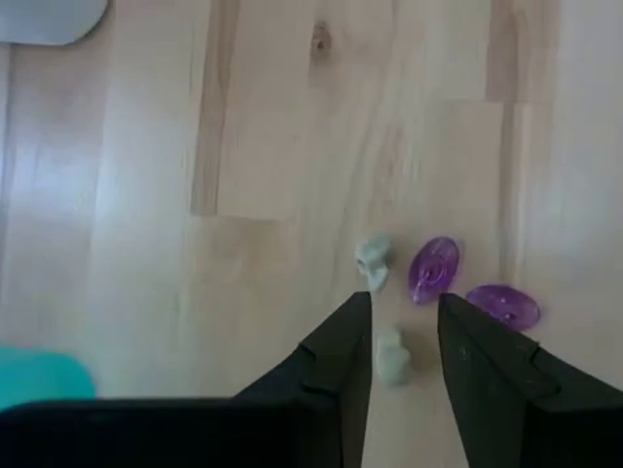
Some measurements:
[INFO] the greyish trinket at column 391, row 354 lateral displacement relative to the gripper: Left 0.002 m
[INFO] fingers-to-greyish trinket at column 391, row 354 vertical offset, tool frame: Down 0.032 m
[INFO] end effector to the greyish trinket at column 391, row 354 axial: 0.027 m
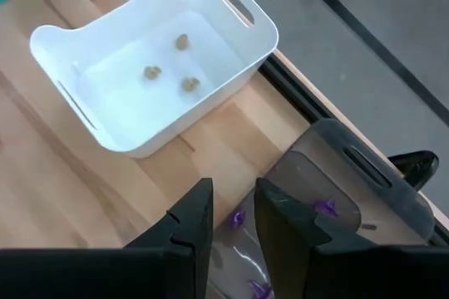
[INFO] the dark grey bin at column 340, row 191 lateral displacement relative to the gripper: Right 0.135 m
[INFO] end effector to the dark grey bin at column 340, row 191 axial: 0.177 m
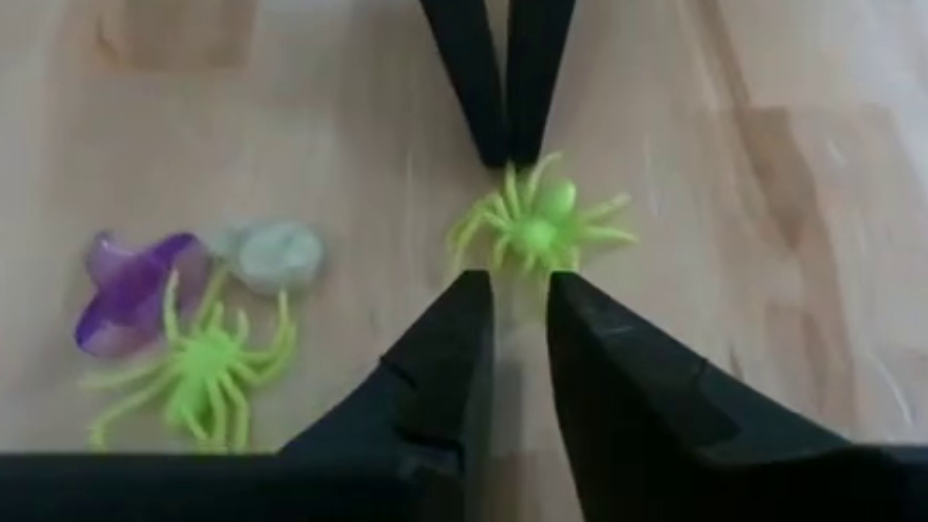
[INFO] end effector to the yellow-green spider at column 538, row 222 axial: 0.018 m
